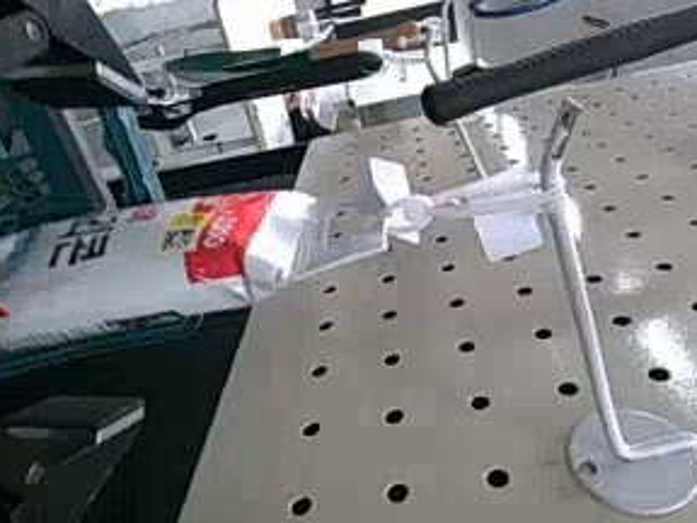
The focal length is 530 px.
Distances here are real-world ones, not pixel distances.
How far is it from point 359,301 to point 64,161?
0.228 metres

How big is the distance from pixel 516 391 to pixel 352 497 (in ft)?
0.207

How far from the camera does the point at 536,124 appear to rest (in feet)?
1.349

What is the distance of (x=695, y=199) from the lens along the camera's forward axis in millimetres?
248

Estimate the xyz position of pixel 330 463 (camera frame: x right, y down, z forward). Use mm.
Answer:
(-5, 63, 166)

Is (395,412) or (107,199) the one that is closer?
(395,412)

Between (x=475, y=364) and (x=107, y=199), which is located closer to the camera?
(x=475, y=364)

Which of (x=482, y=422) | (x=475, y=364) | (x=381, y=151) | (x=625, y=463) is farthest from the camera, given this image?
(x=381, y=151)

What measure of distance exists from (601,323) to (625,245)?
0.187 feet

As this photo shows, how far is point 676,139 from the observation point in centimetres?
31.5

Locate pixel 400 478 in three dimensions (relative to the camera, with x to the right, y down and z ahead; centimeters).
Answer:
(1.5, 6.4, 15.5)

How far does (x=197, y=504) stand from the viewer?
0.541ft

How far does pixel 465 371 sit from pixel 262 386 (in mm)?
78

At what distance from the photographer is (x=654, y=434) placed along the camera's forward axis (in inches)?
5.62

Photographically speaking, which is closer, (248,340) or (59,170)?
(248,340)

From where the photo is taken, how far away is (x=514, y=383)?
175 mm

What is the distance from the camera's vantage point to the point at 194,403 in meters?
0.272

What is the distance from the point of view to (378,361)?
0.662 feet

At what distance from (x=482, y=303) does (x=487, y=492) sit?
0.089 m

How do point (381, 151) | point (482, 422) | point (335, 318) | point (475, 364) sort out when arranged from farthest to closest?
1. point (381, 151)
2. point (335, 318)
3. point (475, 364)
4. point (482, 422)

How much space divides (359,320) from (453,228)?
85 mm

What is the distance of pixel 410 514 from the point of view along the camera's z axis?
14.5 centimetres

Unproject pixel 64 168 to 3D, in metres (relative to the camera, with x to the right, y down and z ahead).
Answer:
(-0.183, -0.060, 0.346)
